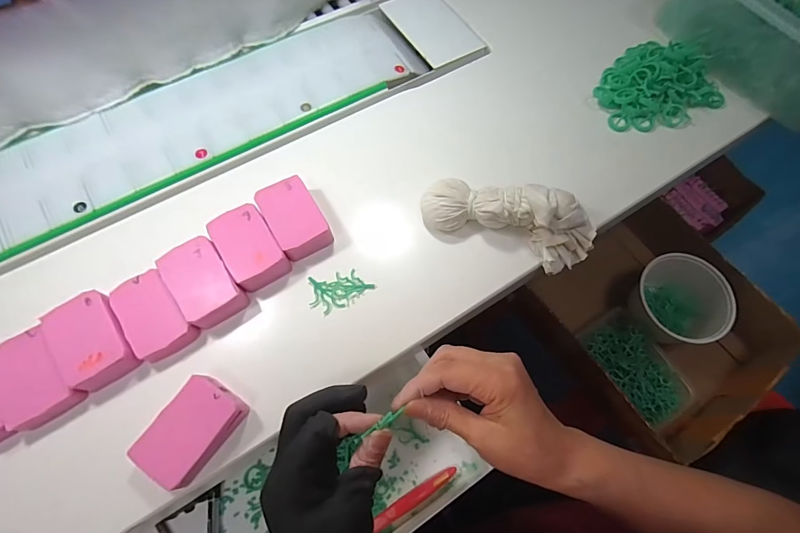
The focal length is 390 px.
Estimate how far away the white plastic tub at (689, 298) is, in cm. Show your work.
Edges: (629, 300), (737, 301)
Real size ≈ 16.5 cm
Apparent size = √((737 - 629)² + (301 - 300)²) = 108 px
Distance = focal length · real size / apparent size = 390 · 16.5 / 108 = 59.6 cm
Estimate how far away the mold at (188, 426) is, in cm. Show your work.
Edges: (226, 387), (149, 477)
Real size ≈ 8.9 cm
Apparent size = √((226 - 149)² + (477 - 387)²) = 118 px
Distance = focal length · real size / apparent size = 390 · 8.9 / 118 = 29.4 cm
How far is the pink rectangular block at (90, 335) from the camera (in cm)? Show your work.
Edges: (66, 302), (109, 384)
Real size ≈ 7.5 cm
Apparent size = √((109 - 66)² + (384 - 302)²) = 93 px
Distance = focal length · real size / apparent size = 390 · 7.5 / 93 = 31.5 cm
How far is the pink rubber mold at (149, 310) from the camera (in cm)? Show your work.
Edges: (124, 282), (174, 353)
Real size ≈ 7.3 cm
Apparent size = √((174 - 124)² + (353 - 282)²) = 87 px
Distance = focal length · real size / apparent size = 390 · 7.3 / 87 = 32.7 cm
